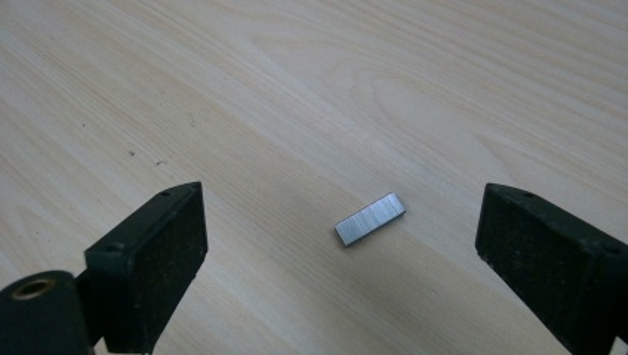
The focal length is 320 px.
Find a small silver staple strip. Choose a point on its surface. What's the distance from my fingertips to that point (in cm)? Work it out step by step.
Where the fingertips would meet: pixel (338, 196), depth ≈ 11.2 cm
Small silver staple strip: pixel (384, 210), depth ≈ 16.7 cm
Forward = object depth - fingertip depth = 16.7 - 11.2 = 5.5 cm
Right of the fingertips ≈ 2.8 cm
Down from the fingertips ≈ 1.1 cm
Distance = sqrt(forward^2 + right^2 + down^2) = sqrt(5.5^2 + 2.8^2 + 1.1^2) = 6.3 cm
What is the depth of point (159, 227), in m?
0.070
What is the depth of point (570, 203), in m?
0.165
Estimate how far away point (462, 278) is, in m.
0.159
